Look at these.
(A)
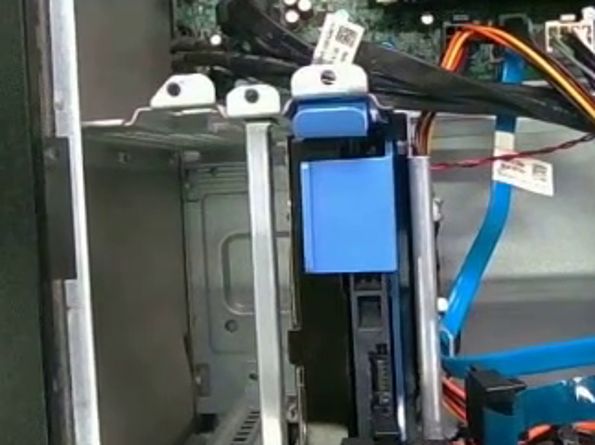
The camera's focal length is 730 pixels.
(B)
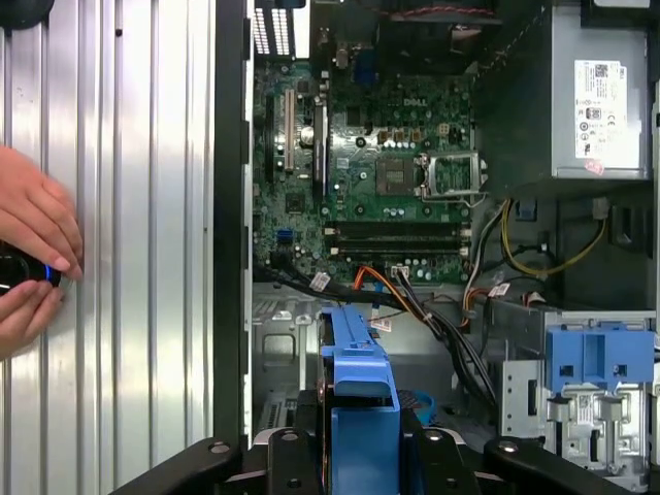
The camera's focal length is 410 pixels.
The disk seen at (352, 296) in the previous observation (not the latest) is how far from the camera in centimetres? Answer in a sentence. Looking through the camera, the disk seen at (352, 296) in the previous observation (not the latest) is about 17.4 centimetres away.
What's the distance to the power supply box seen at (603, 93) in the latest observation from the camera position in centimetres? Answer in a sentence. Looking through the camera, the power supply box seen at (603, 93) in the latest observation is about 32.1 centimetres away.
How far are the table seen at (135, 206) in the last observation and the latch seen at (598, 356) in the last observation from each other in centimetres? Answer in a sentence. The table seen at (135, 206) in the last observation and the latch seen at (598, 356) in the last observation sit about 46.9 centimetres from each other.
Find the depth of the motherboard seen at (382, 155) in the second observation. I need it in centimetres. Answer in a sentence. From where the picture was taken, the motherboard seen at (382, 155) in the second observation is about 45.4 centimetres away.
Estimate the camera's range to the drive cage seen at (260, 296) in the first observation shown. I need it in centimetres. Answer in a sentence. Along the camera's viewing axis, the drive cage seen at (260, 296) in the first observation shown is 17.6 centimetres out.
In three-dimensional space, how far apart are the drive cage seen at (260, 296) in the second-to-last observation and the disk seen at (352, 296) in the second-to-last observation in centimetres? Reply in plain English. Straight-line distance, the drive cage seen at (260, 296) in the second-to-last observation to the disk seen at (352, 296) in the second-to-last observation: 2.2 centimetres.
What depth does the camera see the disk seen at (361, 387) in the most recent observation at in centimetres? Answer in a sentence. The disk seen at (361, 387) in the most recent observation is at a depth of 12.5 centimetres.
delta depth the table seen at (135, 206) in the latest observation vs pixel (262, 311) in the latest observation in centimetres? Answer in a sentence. The range offset of the table seen at (135, 206) in the latest observation beyond pixel (262, 311) in the latest observation is 9.8 centimetres.
